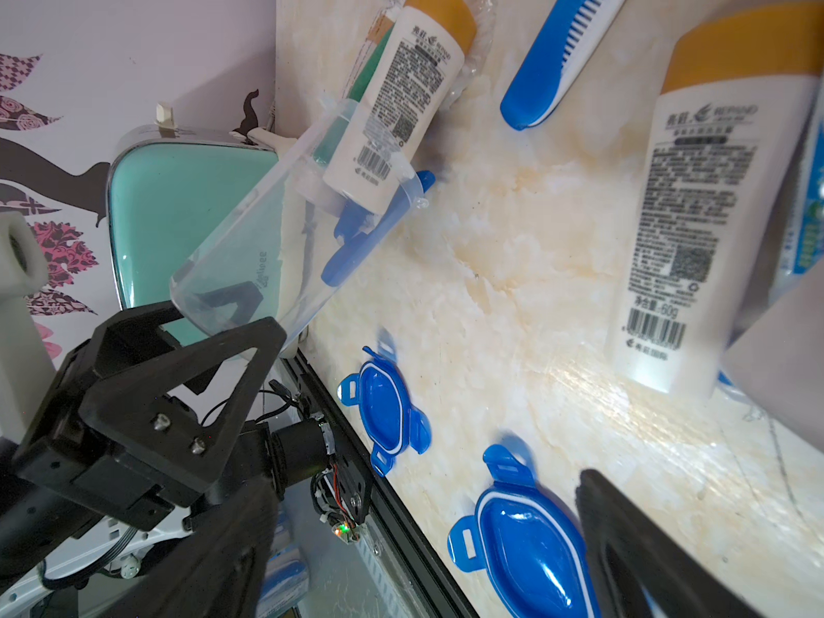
Input: Would the blue lid at (521, 535) remain out ahead of the end effector after it moves 40 millimeters forward? (yes/no)
Output: yes
Input: Say the move that gets the fingers lined up with the blue lid at (521, 535).
Output: 61 millimeters to the right / 137 millimeters down
